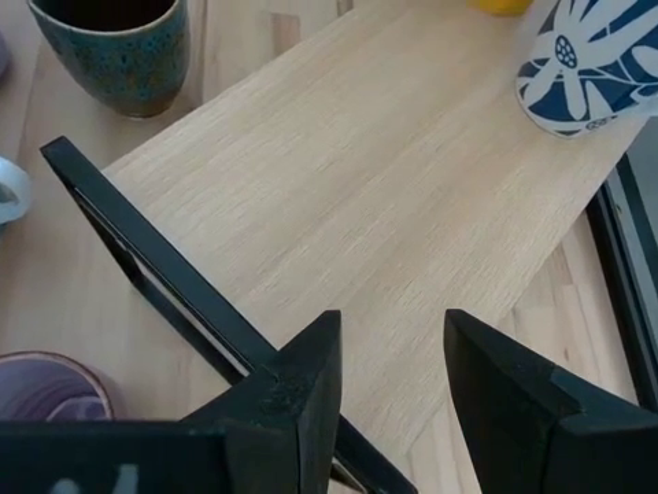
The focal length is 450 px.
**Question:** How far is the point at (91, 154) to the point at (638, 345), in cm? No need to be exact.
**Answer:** 51

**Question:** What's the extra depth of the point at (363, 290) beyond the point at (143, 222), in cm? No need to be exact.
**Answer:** 4

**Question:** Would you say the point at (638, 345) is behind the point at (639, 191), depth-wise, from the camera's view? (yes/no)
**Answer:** no

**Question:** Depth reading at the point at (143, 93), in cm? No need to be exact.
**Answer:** 36

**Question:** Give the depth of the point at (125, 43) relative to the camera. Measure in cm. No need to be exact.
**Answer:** 30

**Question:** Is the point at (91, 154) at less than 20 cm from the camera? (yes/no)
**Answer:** no

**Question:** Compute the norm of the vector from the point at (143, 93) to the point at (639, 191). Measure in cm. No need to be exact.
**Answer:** 186

